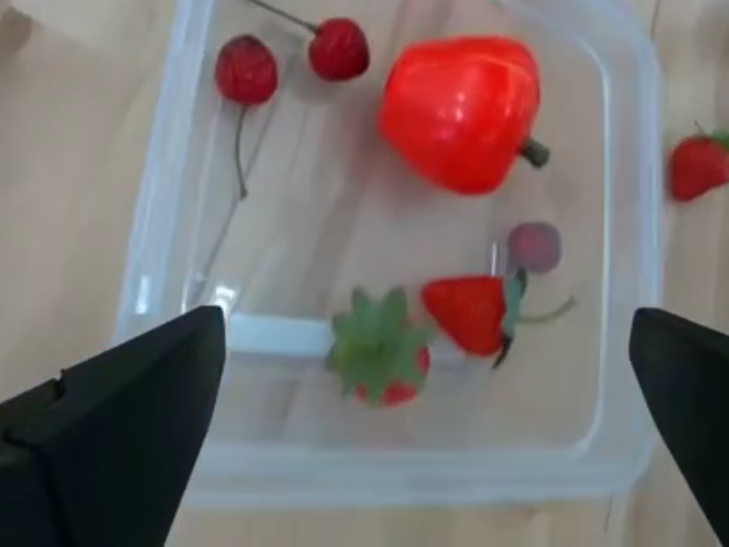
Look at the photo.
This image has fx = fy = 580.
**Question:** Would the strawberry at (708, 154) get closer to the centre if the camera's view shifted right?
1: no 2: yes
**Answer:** 2

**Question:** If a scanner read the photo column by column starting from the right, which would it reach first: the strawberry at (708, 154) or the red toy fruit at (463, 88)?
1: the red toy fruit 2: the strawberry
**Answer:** 2

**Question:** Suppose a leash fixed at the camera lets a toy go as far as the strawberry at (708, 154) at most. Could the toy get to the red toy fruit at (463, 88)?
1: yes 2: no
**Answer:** 1

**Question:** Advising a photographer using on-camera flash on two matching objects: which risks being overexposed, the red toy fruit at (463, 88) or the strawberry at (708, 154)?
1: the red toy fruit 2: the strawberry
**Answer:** 1

